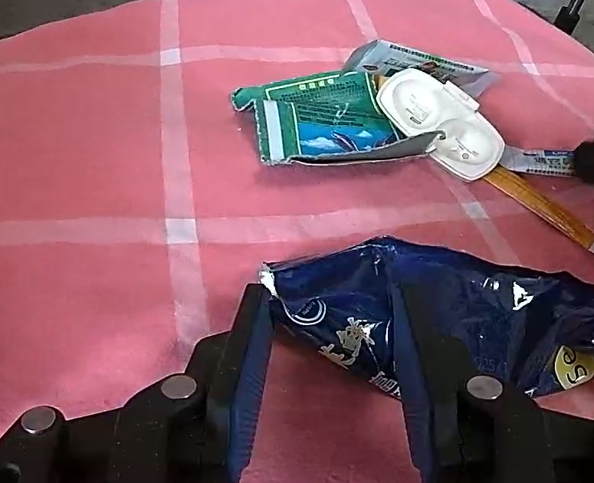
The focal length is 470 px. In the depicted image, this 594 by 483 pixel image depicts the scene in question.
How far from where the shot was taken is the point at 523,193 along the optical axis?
0.179m

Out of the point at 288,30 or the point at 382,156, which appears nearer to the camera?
the point at 382,156

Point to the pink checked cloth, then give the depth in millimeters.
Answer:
(57, 199), 142 millimeters

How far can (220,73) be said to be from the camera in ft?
0.642

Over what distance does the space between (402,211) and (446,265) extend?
0.117 feet

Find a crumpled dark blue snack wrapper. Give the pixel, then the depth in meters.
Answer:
[478, 322], 0.127 meters

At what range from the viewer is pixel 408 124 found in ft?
0.614

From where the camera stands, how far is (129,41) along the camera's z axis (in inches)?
8.01

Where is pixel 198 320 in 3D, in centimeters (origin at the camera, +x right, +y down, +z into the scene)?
(-2.7, 2.2, 12.6)

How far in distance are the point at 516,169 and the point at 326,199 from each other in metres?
0.092

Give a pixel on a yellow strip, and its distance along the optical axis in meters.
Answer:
(547, 211), 0.173 meters

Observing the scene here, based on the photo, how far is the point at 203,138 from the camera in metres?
0.169

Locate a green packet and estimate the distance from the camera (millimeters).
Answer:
[325, 119], 185 millimeters

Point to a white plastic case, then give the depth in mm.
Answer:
(440, 123), 184 mm

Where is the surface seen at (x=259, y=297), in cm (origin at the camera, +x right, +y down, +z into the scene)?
(-0.9, 1.4, 11.3)

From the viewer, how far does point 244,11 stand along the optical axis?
0.229 metres

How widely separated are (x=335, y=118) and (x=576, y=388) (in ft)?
0.451

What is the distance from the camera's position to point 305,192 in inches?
6.31

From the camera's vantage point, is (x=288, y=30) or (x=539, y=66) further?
(x=539, y=66)

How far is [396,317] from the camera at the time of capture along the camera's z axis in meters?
0.107

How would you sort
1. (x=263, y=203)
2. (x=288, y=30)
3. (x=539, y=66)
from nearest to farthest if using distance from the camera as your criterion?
(x=263, y=203) < (x=288, y=30) < (x=539, y=66)

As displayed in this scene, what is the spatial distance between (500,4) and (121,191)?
0.294 meters
